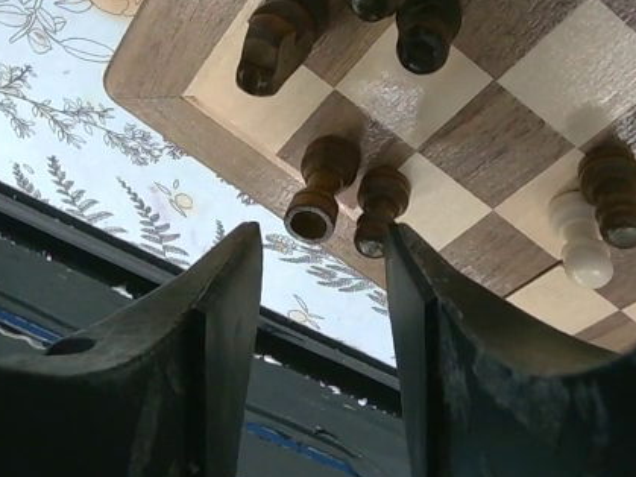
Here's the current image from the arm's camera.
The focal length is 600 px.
Is it true that the part of the board at (598,32) is anywhere but the left half of the image?
yes
Which half of the frame is the worse place to drop a tool that must not touch the part of the board at (598,32), right or left?
right
